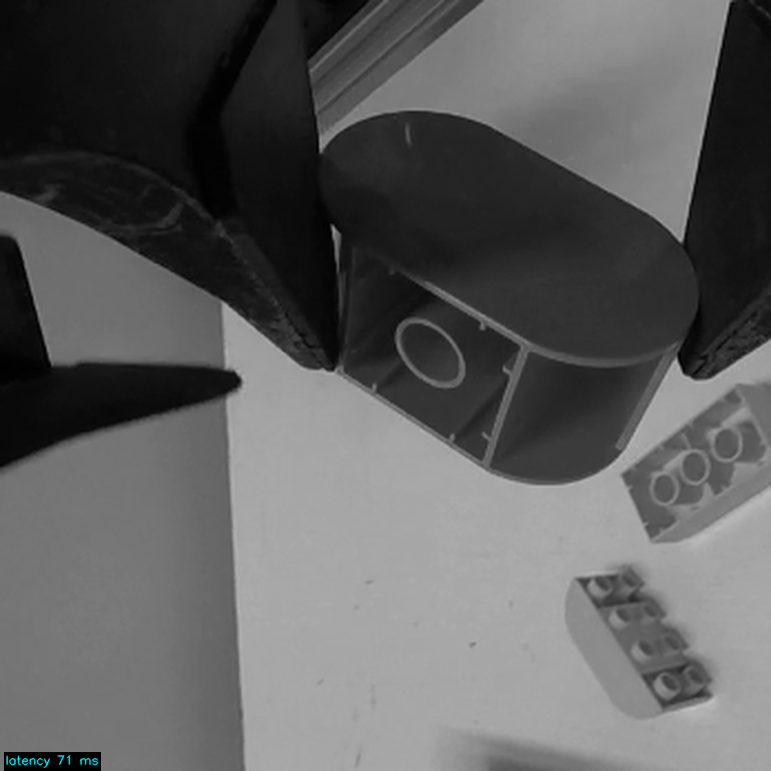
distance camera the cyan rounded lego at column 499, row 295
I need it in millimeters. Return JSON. {"result_mm": 122}
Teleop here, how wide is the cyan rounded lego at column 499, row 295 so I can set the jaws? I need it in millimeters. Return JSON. {"result_mm": 57}
